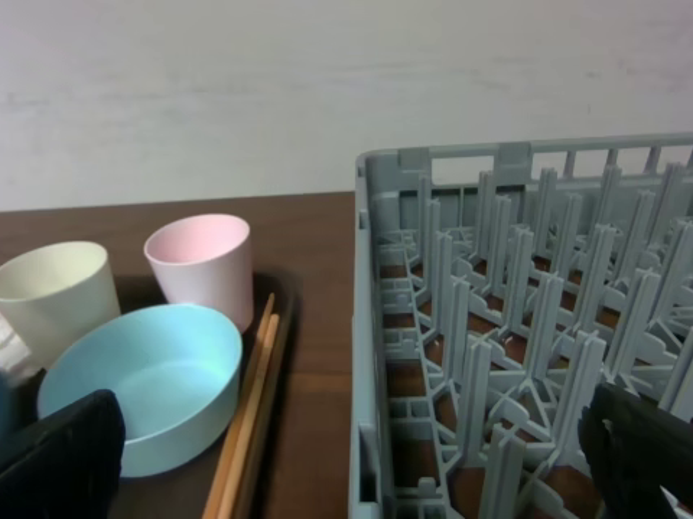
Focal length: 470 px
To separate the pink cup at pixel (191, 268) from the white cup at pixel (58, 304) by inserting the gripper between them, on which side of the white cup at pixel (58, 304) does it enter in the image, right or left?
right
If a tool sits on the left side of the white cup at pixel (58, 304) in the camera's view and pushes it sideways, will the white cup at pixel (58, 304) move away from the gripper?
no
